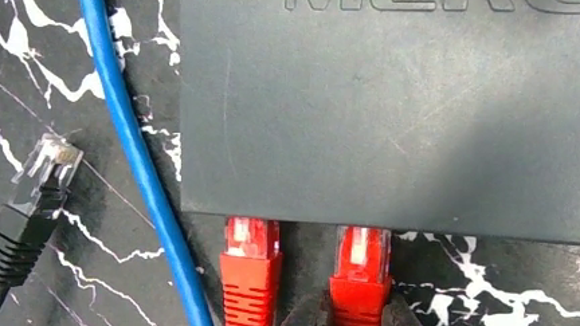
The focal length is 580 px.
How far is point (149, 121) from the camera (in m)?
0.158
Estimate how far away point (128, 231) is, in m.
0.166
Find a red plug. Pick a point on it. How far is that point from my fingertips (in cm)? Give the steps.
Where the fingertips would meet: pixel (356, 304), depth ≈ 14.9 cm
Red plug: pixel (251, 256), depth ≈ 13.8 cm
Forward = object depth - fingertip depth = 13.8 - 14.9 = -1.1 cm
Right of the fingertips ≈ -2.5 cm
Down from the fingertips ≈ -1.2 cm
Distance = sqrt(forward^2 + right^2 + down^2) = sqrt((-1.1)^2 + (-2.5)^2 + (-1.2)^2) = 3.0 cm
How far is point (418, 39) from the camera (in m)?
0.114
